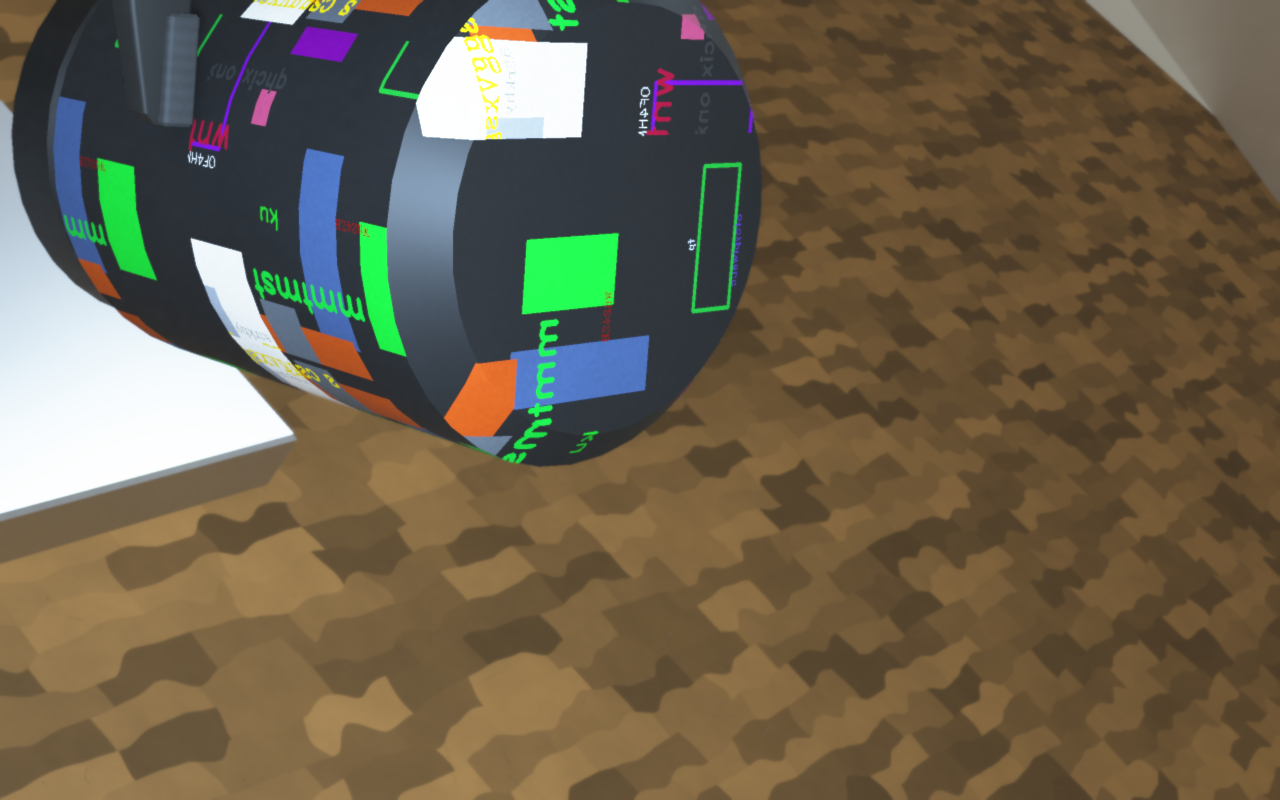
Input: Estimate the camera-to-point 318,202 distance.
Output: 27 cm
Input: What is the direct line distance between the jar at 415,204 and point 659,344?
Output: 5 cm
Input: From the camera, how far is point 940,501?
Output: 258 cm
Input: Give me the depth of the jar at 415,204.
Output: 26 cm
